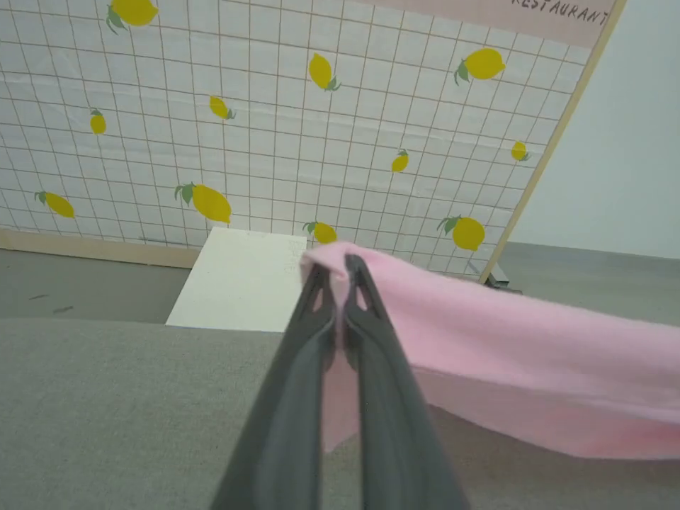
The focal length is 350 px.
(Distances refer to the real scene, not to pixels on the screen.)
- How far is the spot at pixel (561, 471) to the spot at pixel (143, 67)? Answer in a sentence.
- The actual distance between the spot at pixel (561, 471) and the spot at pixel (143, 67) is close to 76.2 cm.
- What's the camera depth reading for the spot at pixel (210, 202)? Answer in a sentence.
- Looking through the camera, the spot at pixel (210, 202) is about 74.1 cm away.
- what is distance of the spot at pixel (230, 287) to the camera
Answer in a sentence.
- From where the picture was taken, the spot at pixel (230, 287) is about 65.0 cm away.
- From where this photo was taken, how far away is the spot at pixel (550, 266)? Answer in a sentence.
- The estimated depth of the spot at pixel (550, 266) from the camera is 109.7 cm.
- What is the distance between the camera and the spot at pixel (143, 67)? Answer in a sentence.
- The camera is separated from the spot at pixel (143, 67) by 56.8 cm.
